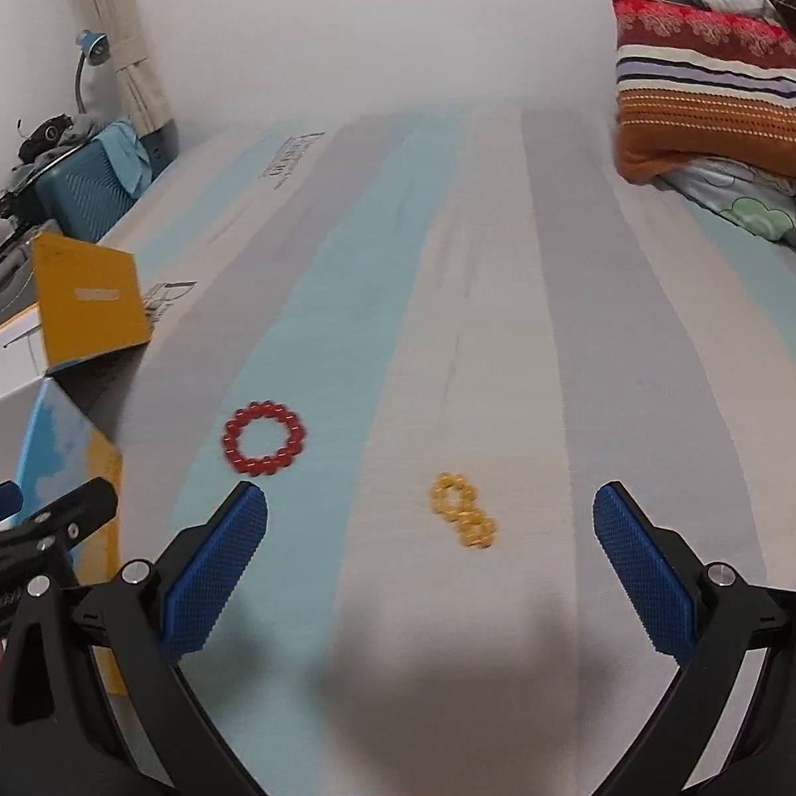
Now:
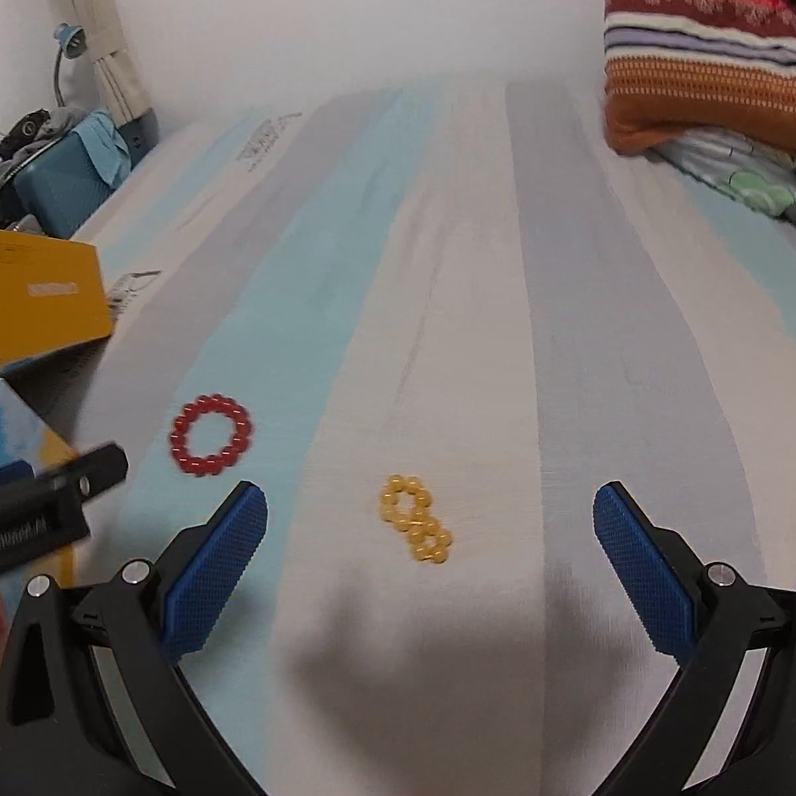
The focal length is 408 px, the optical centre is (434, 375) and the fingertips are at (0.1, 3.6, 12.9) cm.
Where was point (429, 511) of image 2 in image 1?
[475, 504]
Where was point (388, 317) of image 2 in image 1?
[427, 331]
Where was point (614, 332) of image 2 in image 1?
[627, 347]
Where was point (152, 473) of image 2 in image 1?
[205, 474]
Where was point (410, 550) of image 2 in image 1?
[459, 538]
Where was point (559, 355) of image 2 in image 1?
[580, 368]
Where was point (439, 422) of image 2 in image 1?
[480, 426]
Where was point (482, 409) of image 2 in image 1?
[516, 415]
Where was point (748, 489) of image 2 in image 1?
[747, 491]
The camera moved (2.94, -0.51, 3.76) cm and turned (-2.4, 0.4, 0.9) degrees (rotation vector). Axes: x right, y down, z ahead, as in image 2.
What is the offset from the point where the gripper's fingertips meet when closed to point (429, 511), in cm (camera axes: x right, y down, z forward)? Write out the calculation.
Same point in image 1: (475, 504)
Lens distortion: small
With the camera's turn undone = (475, 504) rotated by (2.4, -0.4, -0.9) degrees = (474, 485)
Disparity in x = 474 - 429 = 45 px
Pixels from centre = 474 - 434 = 40 px
Depth = (focal length * move right - pixels from centre * move ahead) / disparity = (408 * 2.94 - 40 * 3.76) / 45 = (1199.52 - 150.4) / 45 = 1049.12 / 45 = 23.3 cm
Right of the camera: about -0.3 cm
Down from the camera: about 8.1 cm
From the fingertips = (right, down, depth) - fingertips = (-0.3, 8.1, 23.3) - (0.1, 3.6, 12.9) = (-0.4, 4.5, 10.4) cm
Between the fingers? no
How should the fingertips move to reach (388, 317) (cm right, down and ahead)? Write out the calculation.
Same point in image 1: (427, 331)
Lens distortion: small
With the camera's turn undone = (427, 331) rotated by (2.4, -0.4, -0.9) degrees = (423, 314)
Disparity in x = 423 - 388 = 35 px
Pixels from centre = 423 - 434 = -11 px
Depth = (focal length * move right - pixels from centre * move ahead) / disparity = (408 * 2.94 - (-11) * 3.76) / 35 = (1199.52 - (-41.36)) / 35 = 1240.88 / 35 = 35.5 cm
Right of the camera = (x - centre x) * depth / focal length = (388 - 434) * 35.5 / 408 = -4.0 cm
Down from the camera = (y - centre y) * depth / focal length = (317 - 375) * 35.5 / 408 = -5.0 cm
From the fingertips = (right, down, depth) - fingertips = (-4.0, -5.0, 35.5) - (0.1, 3.6, 12.9) = (-4.1, -8.6, 22.6) cm
Between the fingers? no
